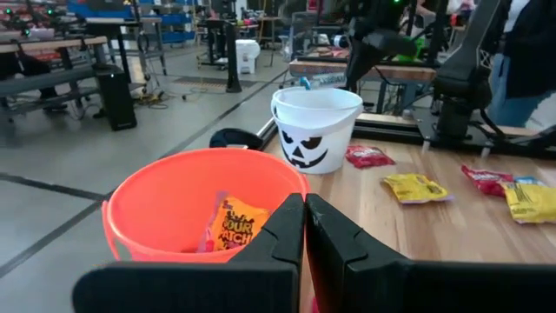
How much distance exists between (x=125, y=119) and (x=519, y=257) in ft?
10.711

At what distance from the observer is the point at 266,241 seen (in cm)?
6.7

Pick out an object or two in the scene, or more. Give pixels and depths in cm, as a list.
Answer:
- orange bucket (157, 204): 25.0 cm
- yellow packet (236, 225): 27.3 cm

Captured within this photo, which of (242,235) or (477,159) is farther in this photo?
(477,159)

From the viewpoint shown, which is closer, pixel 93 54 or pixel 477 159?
pixel 477 159

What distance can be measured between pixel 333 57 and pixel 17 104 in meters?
3.149

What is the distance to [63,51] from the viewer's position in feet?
10.243

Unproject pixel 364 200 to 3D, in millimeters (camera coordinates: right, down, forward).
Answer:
(122, 60, 405)

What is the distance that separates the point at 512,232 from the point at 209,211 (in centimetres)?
37.0

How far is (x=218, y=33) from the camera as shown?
16.154ft

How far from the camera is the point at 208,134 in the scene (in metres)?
2.842

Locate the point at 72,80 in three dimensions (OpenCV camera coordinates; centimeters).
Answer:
(-221.1, -83.7, 296.9)

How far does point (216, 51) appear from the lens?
517.9cm

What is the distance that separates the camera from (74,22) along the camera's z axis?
125.57 inches

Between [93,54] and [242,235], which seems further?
[93,54]

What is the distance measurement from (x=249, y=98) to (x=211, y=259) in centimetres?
395.6

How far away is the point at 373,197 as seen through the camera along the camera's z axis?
41.2 cm

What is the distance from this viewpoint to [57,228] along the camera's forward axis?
158.4cm
